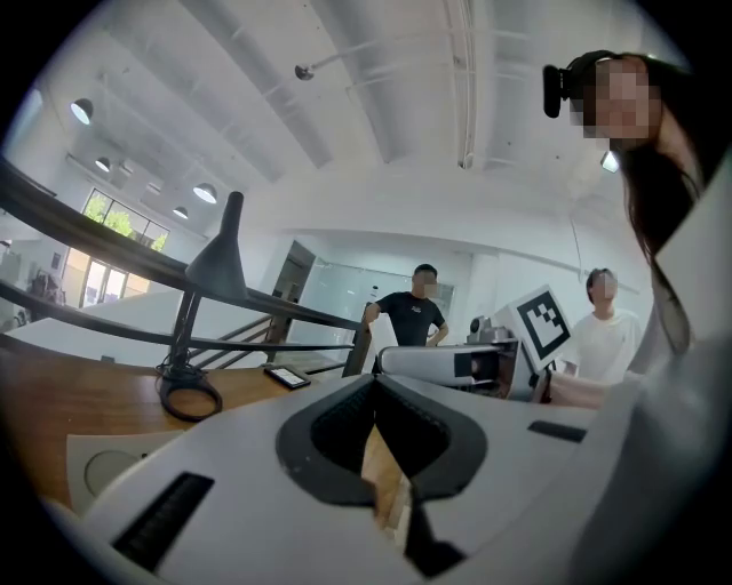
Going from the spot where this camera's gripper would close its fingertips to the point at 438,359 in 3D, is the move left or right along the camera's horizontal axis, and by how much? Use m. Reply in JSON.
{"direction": "right", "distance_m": 0.049}

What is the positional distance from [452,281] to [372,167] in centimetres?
270.1

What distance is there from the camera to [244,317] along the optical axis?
2.031 meters

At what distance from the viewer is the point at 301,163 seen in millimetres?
3002

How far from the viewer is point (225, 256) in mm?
301

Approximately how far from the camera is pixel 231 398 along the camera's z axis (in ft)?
1.125

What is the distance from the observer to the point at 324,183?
2818 millimetres

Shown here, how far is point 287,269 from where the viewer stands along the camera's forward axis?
12.677 ft

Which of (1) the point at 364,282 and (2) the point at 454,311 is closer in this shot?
(2) the point at 454,311

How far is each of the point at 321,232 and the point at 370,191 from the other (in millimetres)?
981

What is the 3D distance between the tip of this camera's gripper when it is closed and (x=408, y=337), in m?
1.362

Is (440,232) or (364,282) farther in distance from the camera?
(364,282)

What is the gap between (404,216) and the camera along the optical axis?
205.5 centimetres

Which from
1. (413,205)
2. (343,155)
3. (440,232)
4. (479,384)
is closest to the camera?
(479,384)

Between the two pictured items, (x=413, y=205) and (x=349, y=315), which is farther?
(x=349, y=315)

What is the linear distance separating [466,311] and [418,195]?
88.14 inches

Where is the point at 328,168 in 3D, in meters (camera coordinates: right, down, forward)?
(-0.768, -2.440, 2.945)

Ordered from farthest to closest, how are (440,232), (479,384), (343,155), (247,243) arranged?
(247,243)
(343,155)
(440,232)
(479,384)

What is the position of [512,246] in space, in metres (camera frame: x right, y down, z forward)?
(1.557, -0.489, 1.501)

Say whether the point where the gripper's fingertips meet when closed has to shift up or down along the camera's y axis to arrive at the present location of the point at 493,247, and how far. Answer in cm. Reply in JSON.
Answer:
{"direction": "up", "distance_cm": 53.2}

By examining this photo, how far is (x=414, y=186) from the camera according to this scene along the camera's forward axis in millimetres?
2149

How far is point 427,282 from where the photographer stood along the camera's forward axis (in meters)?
1.382

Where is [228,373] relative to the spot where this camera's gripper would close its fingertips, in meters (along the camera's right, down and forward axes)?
(-0.471, 0.217, 0.339)

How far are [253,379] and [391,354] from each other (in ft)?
1.933

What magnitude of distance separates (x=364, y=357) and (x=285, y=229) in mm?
2554

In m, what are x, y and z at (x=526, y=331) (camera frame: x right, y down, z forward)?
(0.134, 0.034, 0.114)

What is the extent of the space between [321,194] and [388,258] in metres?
1.978
